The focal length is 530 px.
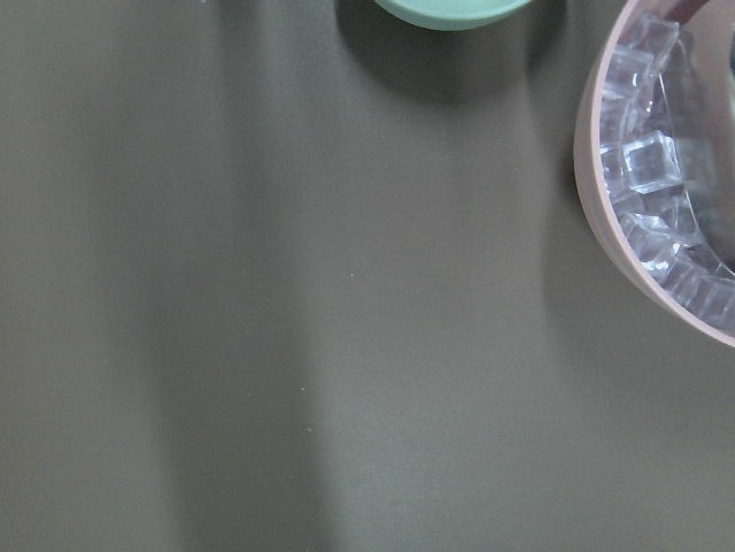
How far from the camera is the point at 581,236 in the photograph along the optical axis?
0.318m

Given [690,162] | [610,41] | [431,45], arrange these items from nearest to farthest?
[610,41]
[690,162]
[431,45]

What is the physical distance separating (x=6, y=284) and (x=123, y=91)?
0.136 metres

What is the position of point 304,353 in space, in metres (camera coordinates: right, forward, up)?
(-0.039, 0.321, -0.048)

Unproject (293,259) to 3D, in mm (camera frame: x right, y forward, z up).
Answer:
(-45, 319, 9)

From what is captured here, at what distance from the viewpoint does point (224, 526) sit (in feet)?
1.063

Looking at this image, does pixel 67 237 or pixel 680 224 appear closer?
pixel 680 224

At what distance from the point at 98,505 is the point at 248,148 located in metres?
0.236

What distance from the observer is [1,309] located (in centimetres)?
32.1

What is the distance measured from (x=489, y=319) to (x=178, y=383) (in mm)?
192

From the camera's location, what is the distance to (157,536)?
0.324 m

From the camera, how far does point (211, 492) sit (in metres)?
0.324

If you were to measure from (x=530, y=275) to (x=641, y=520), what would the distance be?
164 millimetres

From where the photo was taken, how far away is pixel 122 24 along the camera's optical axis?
0.316 meters

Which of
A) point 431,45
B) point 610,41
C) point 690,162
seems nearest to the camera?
point 610,41

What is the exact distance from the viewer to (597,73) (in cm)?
22.4

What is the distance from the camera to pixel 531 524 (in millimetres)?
322

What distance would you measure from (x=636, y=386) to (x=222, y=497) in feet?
0.853

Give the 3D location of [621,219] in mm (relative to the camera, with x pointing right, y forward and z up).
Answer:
(123, 258, 27)

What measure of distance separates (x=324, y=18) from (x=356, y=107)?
2.19 inches

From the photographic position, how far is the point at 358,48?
31.6 cm

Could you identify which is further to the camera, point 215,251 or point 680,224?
point 215,251

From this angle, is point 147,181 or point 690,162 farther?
point 147,181
